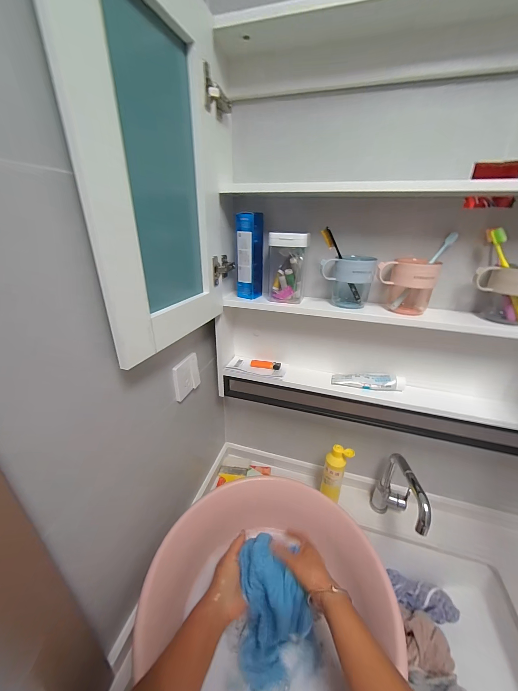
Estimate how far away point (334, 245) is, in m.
0.551
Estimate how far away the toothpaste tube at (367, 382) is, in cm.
64.2
